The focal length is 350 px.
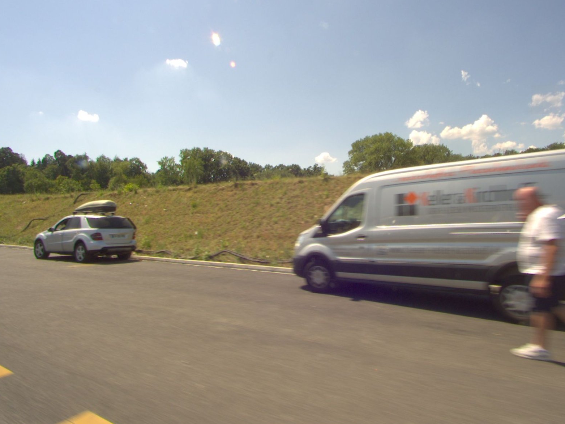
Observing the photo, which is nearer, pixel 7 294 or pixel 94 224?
pixel 7 294

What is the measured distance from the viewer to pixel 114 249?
13552 millimetres

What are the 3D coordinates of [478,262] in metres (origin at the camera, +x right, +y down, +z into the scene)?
(3.08, 0.76, 5.41)

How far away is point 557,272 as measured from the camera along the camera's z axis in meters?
3.33

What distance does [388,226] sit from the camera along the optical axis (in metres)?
6.43

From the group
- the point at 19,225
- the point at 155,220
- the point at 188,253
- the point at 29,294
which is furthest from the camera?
the point at 19,225

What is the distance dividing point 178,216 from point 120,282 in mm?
10091

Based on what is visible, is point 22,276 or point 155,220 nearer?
point 22,276

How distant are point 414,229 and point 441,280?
929mm

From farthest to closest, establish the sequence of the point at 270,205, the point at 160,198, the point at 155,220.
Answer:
the point at 160,198
the point at 155,220
the point at 270,205

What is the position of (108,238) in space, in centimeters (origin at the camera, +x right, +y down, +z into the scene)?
(-639, 95, 1352)

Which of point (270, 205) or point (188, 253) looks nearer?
point (188, 253)

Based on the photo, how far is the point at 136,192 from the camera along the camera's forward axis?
24.9 metres

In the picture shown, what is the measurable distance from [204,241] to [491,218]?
40.2ft

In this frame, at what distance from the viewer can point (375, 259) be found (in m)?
6.56

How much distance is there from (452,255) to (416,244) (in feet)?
1.99

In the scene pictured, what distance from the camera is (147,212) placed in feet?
69.2

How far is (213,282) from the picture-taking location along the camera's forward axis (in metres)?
8.90

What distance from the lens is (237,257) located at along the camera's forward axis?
42.7ft

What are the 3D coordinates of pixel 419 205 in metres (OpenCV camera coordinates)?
(2.39, -0.11, 6.07)

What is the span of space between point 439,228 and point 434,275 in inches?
30.2

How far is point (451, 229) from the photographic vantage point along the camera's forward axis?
18.6 ft

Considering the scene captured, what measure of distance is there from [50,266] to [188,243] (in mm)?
5148
